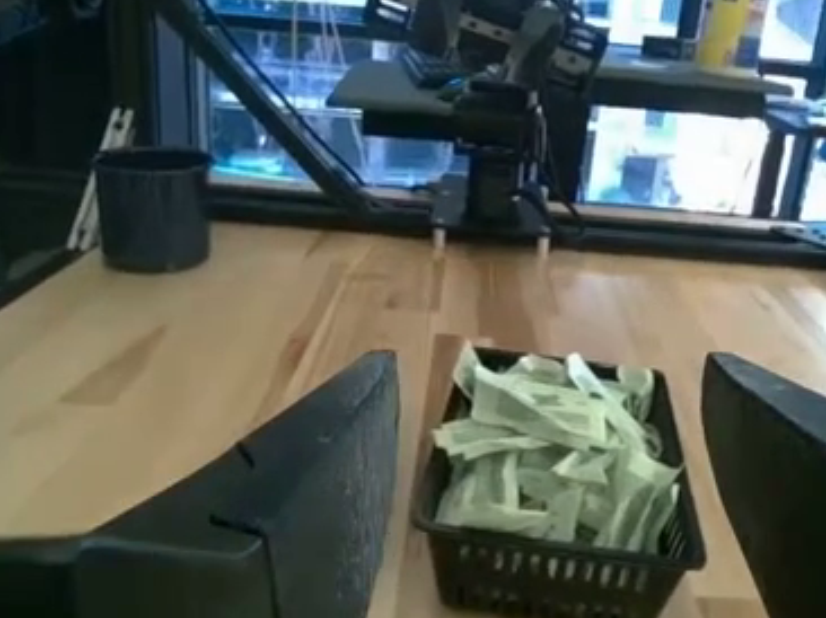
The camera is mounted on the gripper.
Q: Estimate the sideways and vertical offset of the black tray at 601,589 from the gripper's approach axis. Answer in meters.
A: Shift 0.034 meters right and 0.170 meters down.
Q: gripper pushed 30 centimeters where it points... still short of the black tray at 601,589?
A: No.
